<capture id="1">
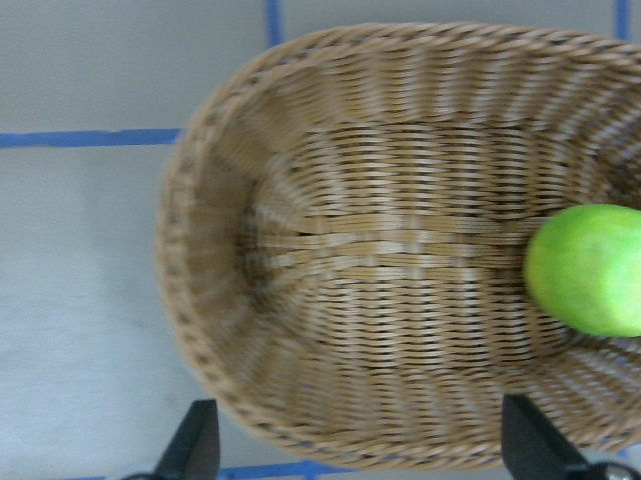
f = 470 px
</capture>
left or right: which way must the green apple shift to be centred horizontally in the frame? Left.
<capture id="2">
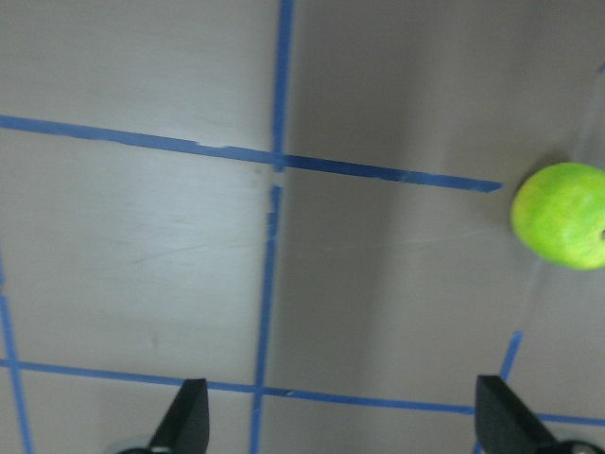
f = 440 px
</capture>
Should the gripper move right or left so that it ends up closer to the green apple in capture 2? Right.
